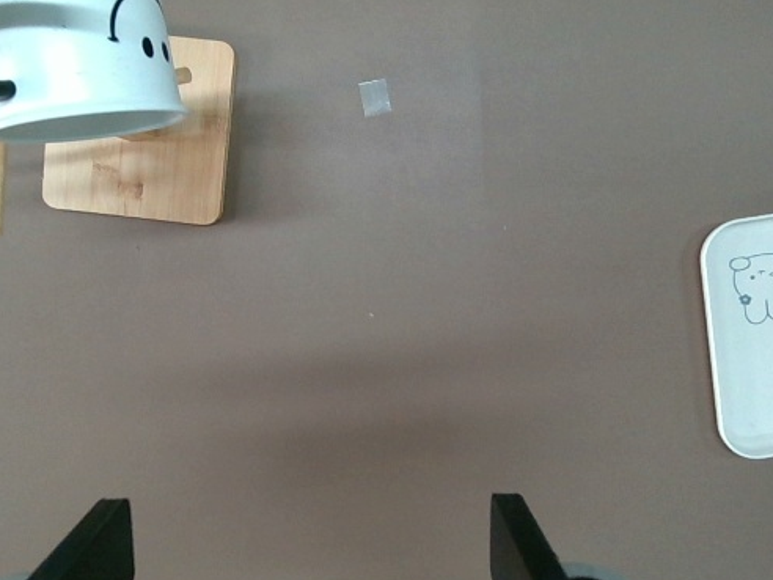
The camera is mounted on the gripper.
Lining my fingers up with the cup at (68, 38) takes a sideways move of 11.1 centimetres to the left.
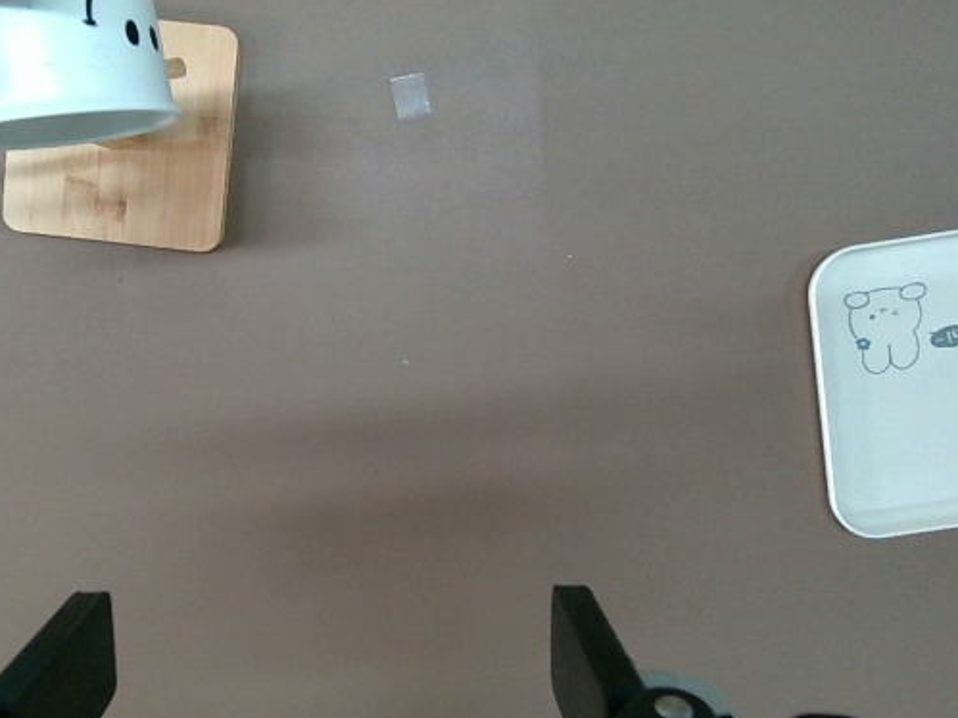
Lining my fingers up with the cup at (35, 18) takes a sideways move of 11.0 centimetres to the left.
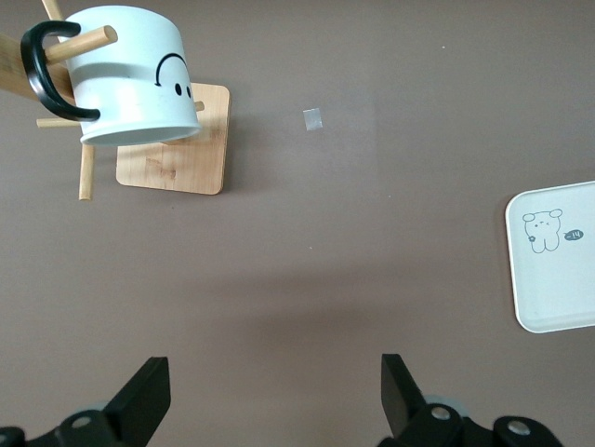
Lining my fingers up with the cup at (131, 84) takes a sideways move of 11.1 centimetres to the left.
